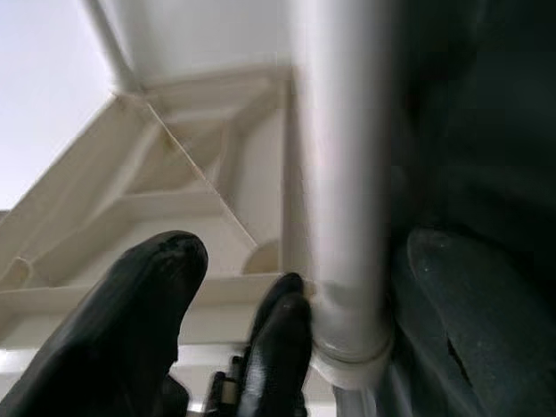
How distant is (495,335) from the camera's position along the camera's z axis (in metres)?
0.06

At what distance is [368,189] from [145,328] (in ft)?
0.17

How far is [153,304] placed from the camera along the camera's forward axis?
0.226 ft

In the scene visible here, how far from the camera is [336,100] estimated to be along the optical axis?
0.07 metres

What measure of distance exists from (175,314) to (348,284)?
4.3 centimetres

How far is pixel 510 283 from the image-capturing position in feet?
0.22

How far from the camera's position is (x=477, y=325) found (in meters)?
0.07

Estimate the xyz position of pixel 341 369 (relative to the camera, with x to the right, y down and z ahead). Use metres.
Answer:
(0.018, 0.046, 0.103)

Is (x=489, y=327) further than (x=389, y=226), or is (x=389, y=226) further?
(x=389, y=226)

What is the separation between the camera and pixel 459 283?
71 millimetres

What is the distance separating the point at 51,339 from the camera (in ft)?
0.19

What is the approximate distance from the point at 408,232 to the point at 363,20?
2.20 inches

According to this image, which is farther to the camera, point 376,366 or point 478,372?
point 376,366

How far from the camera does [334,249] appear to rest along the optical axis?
89 millimetres

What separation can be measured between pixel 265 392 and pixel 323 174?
0.187 feet

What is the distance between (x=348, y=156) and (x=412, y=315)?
4.6 centimetres

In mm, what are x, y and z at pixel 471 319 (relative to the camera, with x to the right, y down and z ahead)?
(36, 20, 67)

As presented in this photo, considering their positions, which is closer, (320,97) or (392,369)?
(320,97)

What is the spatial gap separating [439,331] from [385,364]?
0.099 feet

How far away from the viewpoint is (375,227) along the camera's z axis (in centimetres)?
8.5

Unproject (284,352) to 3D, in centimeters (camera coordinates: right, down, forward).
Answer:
(0.2, 3.7, 9.4)
